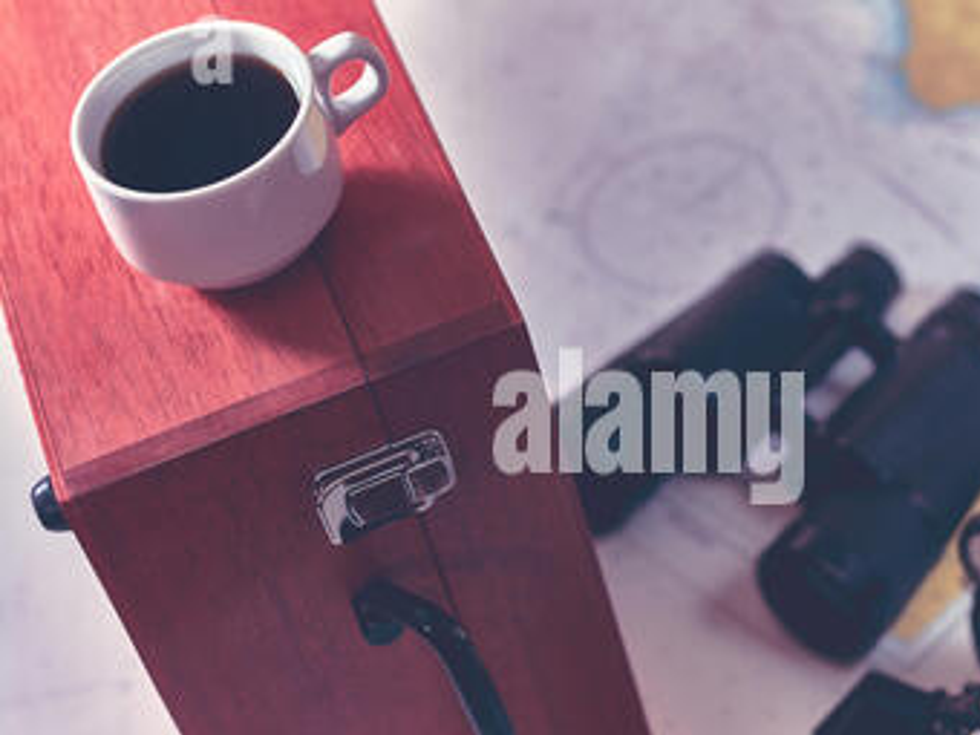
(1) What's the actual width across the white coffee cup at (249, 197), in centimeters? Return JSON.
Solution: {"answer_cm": 8.1}
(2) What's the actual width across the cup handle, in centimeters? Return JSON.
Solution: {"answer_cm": 2.4}
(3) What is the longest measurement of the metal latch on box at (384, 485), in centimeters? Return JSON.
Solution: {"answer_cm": 4.5}
